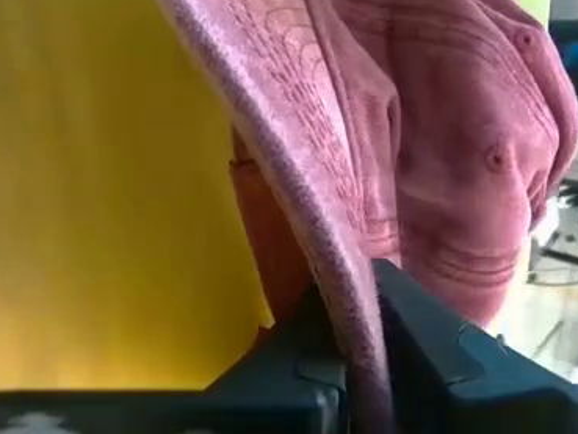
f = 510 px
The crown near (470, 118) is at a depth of 15 centimeters.
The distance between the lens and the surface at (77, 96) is 13 centimeters.
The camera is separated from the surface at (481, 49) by 15 centimeters.
